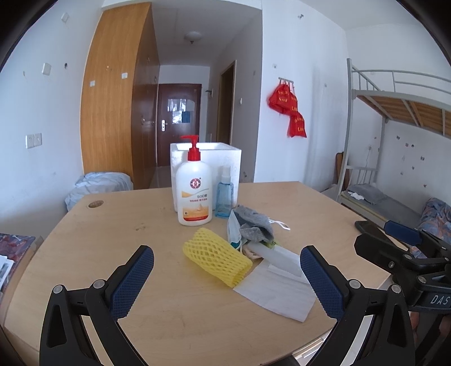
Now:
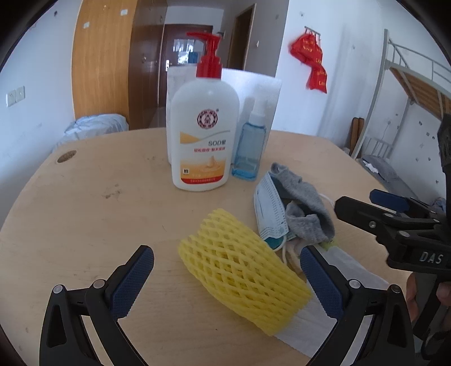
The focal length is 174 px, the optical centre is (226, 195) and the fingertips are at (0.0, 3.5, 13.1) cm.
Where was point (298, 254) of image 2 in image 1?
[250, 250]
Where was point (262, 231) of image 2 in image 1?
[229, 240]
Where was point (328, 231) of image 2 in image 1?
[268, 235]
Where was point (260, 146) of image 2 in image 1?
[230, 196]
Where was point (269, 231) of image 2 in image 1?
[232, 239]
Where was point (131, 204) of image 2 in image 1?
[153, 233]
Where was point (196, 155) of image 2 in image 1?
[191, 203]
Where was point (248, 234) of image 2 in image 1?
[217, 237]
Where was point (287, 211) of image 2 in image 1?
[241, 227]
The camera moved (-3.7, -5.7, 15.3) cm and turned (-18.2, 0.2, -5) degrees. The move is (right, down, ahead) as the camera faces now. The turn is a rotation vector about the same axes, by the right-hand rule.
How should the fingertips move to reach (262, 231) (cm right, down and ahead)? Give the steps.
Same point in image 1: (229, 240)
Lens distortion: small
With the camera's turn undone = (229, 240) rotated by (18.2, -0.2, 5) degrees = (227, 184)
Parallax in y = 184 - 231 = -47 px
Pixels from centre = 184 - 195 = -11 px
Depth = (focal length × move down - pixels from centre × move ahead) / parallax = (174 × (-5.7) - (-11) × 15.3) / (-47) = (-991.8 - (-168.3)) / (-47) = -823.5 / (-47) = 17.5 cm
Right of the camera = (x - centre x) × depth / focal length = (262 - 226) × 17.5 / 174 = 3.6 cm
Down from the camera = (y - centre y) × depth / focal length = (231 - 195) × 17.5 / 174 = 3.6 cm
From the fingertips = (right, down, depth) - fingertips = (3.6, 3.6, 17.5) - (0.0, 3.5, 13.1) = (3.6, 0.1, 4.4) cm
Between the fingers? no
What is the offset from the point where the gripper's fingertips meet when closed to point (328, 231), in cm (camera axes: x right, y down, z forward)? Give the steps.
Same point in image 1: (268, 235)
Lens distortion: too large to triangulate
Estimated depth ≈ 16.3 cm
Right of the camera ≈ 11.1 cm
Down from the camera ≈ 3.8 cm
From the fingertips = (right, down, depth) - fingertips = (11.1, 3.8, 16.3) - (0.0, 3.5, 13.1) = (11.1, 0.3, 3.2) cm
Between the fingers? no
